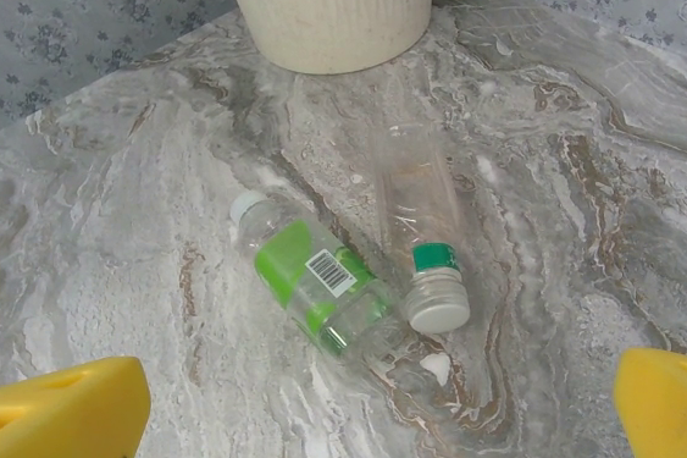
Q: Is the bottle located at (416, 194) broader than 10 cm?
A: Nope.
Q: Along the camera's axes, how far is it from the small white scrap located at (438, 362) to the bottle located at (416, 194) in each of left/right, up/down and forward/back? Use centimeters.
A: 0.7 cm to the left, 11.1 cm up and 9.0 cm forward.
